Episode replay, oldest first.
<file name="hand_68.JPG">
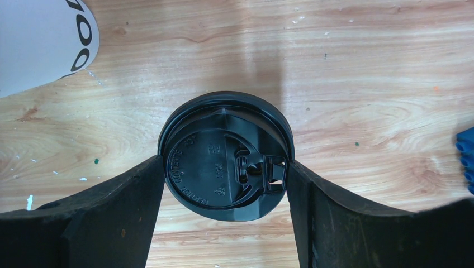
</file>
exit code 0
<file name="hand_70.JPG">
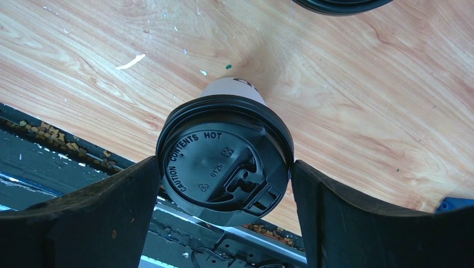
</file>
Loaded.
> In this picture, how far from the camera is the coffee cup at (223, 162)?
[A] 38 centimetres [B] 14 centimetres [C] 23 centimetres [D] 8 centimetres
B
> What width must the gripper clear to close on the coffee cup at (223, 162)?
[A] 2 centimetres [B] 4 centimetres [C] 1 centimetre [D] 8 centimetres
D
